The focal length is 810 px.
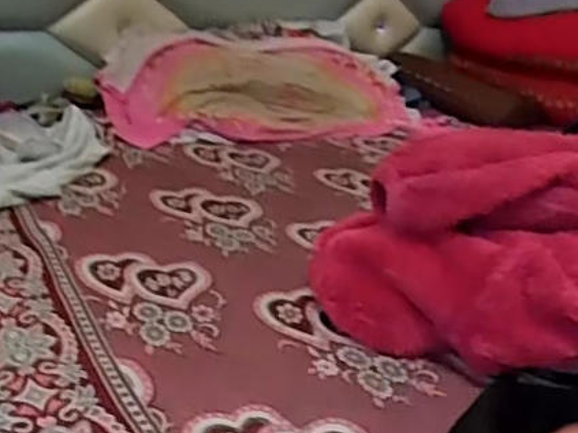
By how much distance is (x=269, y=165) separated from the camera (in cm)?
147.3

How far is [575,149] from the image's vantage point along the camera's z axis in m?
0.868

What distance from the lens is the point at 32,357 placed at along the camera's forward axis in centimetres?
82.4

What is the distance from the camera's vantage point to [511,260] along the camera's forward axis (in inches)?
32.36

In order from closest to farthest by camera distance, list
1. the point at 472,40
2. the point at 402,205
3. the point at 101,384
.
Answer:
the point at 101,384
the point at 402,205
the point at 472,40

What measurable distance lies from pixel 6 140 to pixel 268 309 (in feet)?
1.865

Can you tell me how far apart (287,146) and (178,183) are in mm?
314

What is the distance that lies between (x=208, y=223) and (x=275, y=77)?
57.2cm

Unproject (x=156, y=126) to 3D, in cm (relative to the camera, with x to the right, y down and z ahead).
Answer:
(-25.3, -17.2, 153.6)

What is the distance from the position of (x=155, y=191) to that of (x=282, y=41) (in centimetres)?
65.3

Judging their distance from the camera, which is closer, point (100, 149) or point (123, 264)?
point (123, 264)

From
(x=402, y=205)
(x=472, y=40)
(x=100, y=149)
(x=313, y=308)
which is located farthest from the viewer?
(x=472, y=40)

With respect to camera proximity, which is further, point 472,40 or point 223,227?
point 472,40

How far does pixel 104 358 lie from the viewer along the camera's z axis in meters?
0.840

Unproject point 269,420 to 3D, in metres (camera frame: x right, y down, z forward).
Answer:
(-0.018, 0.193, 0.766)

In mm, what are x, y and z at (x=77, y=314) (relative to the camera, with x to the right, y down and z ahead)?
(-242, 112, 922)

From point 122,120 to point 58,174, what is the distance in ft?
1.113

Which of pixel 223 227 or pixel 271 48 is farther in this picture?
pixel 271 48

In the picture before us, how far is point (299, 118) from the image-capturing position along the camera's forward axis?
1.648 metres

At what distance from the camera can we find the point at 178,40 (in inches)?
66.11

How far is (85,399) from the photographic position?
0.772 metres

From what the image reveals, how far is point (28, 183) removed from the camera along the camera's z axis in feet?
3.876

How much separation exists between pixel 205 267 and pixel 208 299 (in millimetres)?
88
